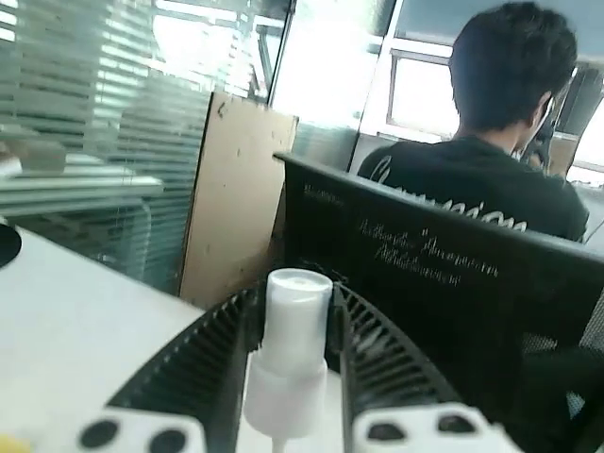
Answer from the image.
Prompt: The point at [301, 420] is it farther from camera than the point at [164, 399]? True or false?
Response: true

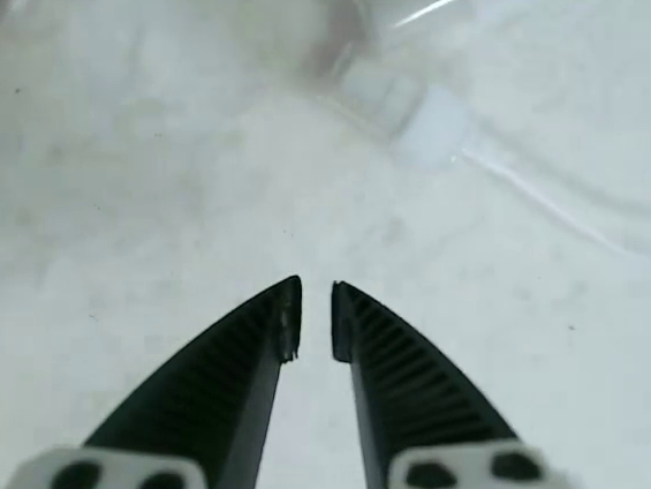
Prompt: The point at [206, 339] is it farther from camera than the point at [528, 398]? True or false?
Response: false

